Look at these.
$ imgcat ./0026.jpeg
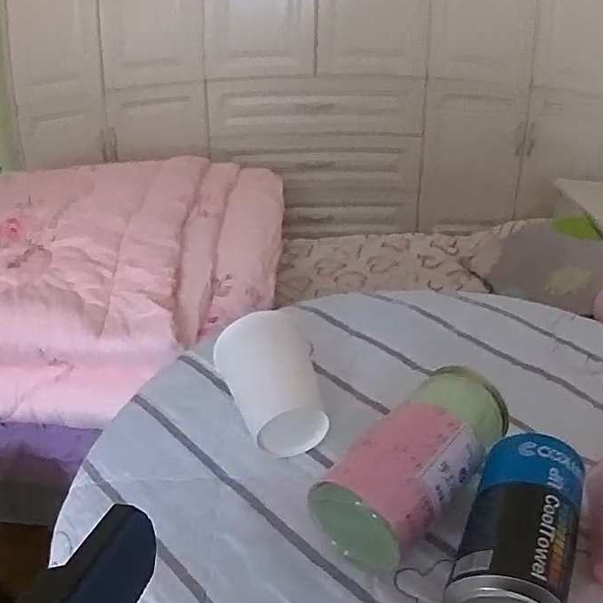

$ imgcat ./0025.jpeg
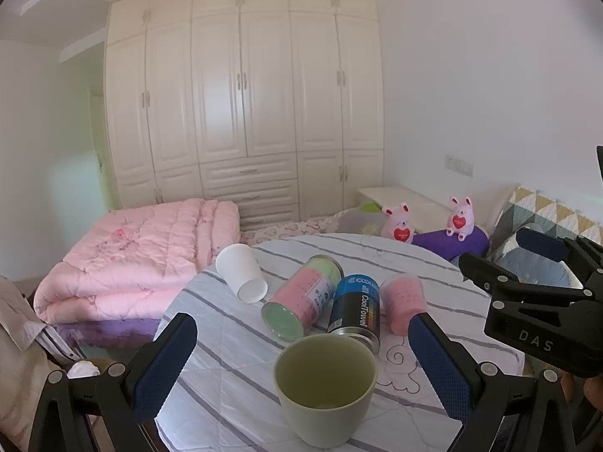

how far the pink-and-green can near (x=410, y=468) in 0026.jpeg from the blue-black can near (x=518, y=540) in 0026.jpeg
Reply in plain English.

The distance separating the pink-and-green can near (x=410, y=468) in 0026.jpeg and the blue-black can near (x=518, y=540) in 0026.jpeg is roughly 2.8 in.

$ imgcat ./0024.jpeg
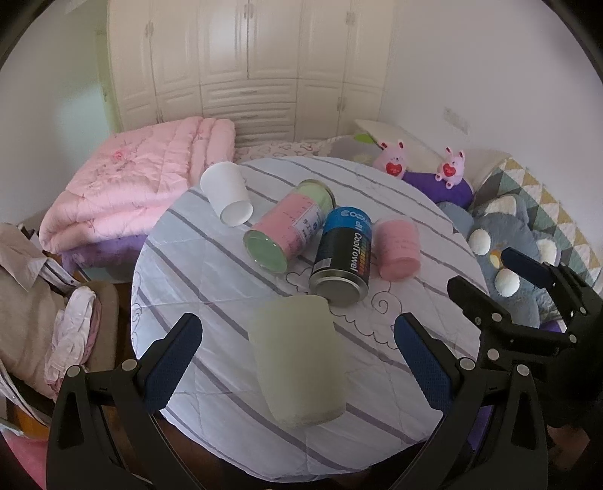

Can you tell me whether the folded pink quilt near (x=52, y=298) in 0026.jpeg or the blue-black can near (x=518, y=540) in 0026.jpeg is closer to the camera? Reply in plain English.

Of the folded pink quilt near (x=52, y=298) in 0026.jpeg and the blue-black can near (x=518, y=540) in 0026.jpeg, the lower depth value goes to the blue-black can.

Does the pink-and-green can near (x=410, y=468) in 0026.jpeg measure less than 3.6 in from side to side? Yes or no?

yes

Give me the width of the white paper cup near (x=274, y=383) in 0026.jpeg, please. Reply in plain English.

The white paper cup near (x=274, y=383) in 0026.jpeg measures 2.4 in across.

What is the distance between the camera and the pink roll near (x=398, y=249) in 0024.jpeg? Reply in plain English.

Relative to the camera, the pink roll near (x=398, y=249) in 0024.jpeg sits at a depth of 10.2 in.

